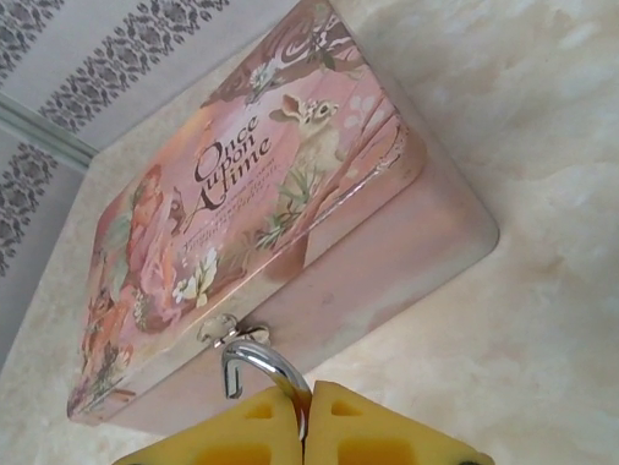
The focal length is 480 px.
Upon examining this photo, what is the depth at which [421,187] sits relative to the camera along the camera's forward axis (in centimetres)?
19.1

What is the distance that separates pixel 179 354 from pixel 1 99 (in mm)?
763

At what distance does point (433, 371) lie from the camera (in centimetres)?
22.3

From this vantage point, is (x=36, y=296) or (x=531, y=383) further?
(x=36, y=296)

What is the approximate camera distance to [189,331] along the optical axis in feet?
0.72

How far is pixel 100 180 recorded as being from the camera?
0.73 m

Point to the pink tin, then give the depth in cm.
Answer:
[270,189], 22.6 cm

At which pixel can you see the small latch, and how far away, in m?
[224, 328], 0.221 m

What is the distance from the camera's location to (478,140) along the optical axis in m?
0.27

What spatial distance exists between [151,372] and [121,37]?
55.0 centimetres

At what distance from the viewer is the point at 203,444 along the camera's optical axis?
70 mm

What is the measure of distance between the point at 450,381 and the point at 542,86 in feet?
0.52

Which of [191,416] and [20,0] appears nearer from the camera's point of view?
[191,416]

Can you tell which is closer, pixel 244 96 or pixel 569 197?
pixel 569 197

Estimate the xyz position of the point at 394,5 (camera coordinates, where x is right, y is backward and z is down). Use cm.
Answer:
(6.8, -38.5, -18.2)

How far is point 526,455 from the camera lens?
0.598ft

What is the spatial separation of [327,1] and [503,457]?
0.24 meters

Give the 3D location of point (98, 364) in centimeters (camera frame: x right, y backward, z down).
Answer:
(-11.9, -26.7, 7.4)

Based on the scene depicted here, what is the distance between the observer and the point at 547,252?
213 mm
